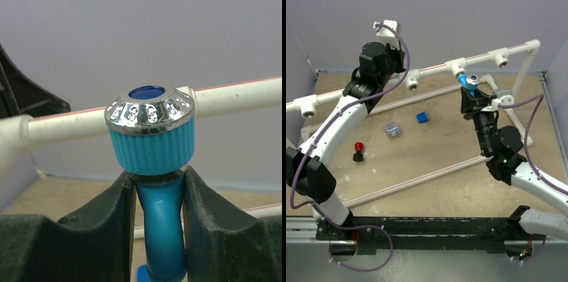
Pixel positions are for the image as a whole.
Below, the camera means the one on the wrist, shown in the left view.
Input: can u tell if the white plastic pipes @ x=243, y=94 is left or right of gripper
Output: right
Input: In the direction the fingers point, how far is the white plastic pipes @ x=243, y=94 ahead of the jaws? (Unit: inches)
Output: 3.3
